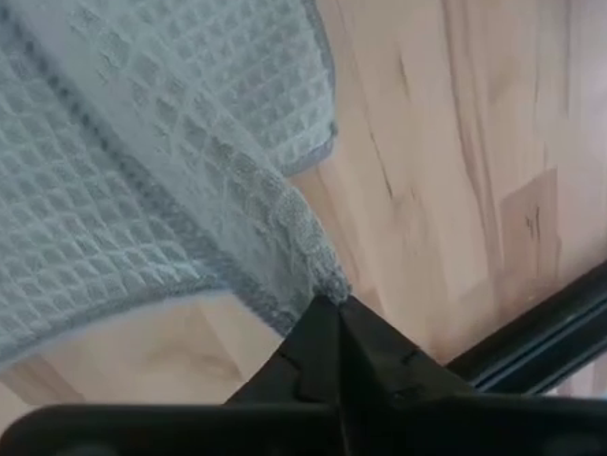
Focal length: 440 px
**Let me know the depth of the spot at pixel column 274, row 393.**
Approximately 6.0cm.

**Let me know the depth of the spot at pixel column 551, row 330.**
Approximately 32.3cm.

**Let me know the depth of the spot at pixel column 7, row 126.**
Approximately 14.5cm.

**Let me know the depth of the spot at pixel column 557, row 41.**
Approximately 23.1cm.

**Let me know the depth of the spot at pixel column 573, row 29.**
Approximately 23.2cm.

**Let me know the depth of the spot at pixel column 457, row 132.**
Approximately 22.9cm.

